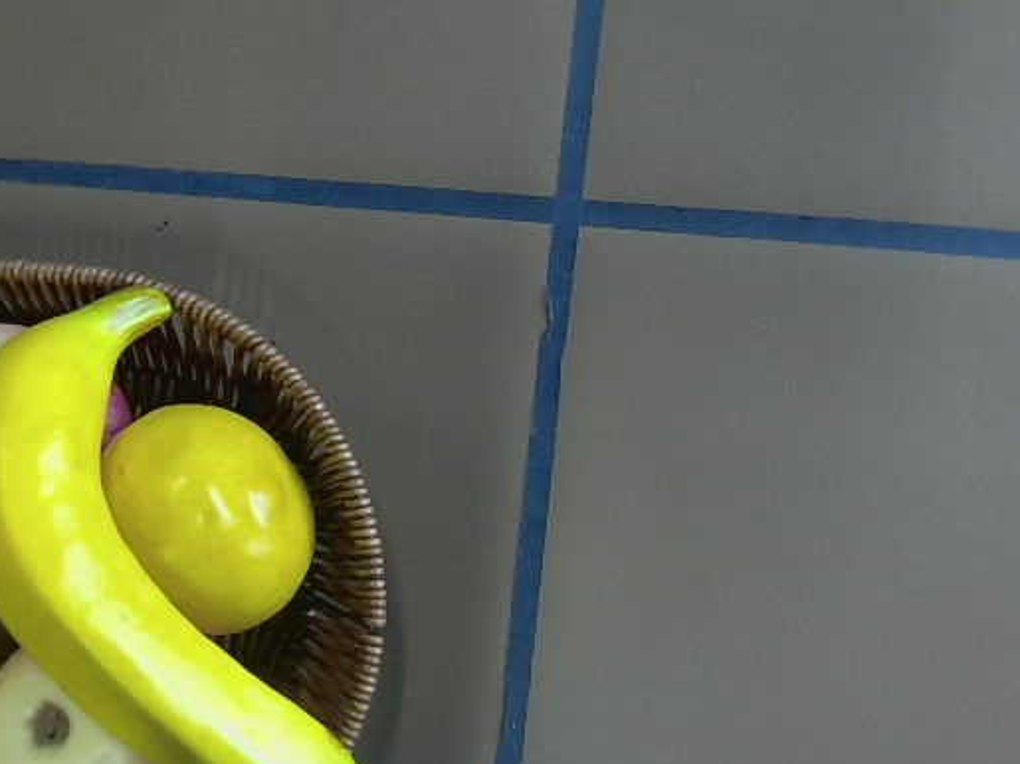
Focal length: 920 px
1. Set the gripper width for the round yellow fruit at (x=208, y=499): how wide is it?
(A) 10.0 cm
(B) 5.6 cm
B
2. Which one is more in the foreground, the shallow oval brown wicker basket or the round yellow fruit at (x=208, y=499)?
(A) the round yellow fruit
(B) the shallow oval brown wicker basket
A
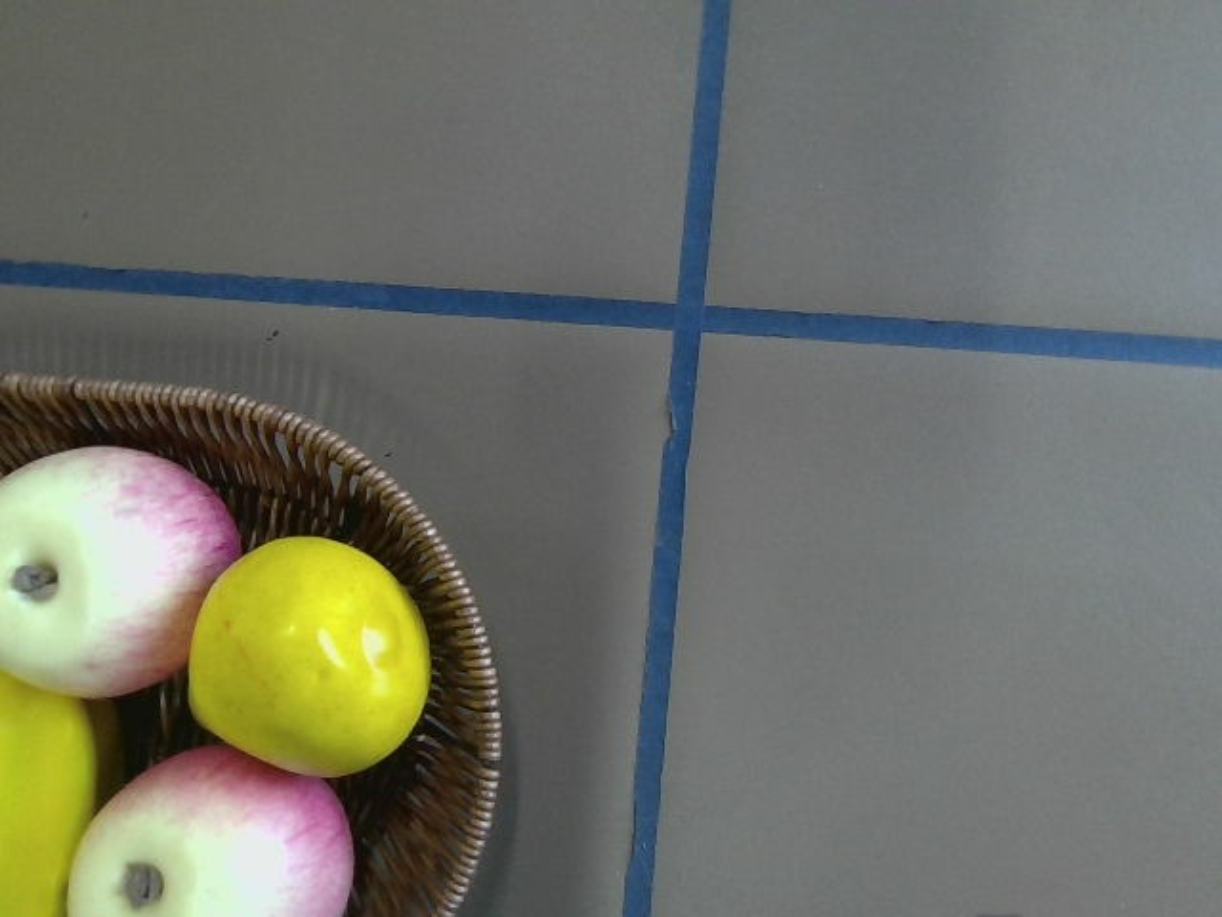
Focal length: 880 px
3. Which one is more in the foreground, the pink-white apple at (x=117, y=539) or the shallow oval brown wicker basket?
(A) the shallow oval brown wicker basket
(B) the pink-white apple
B
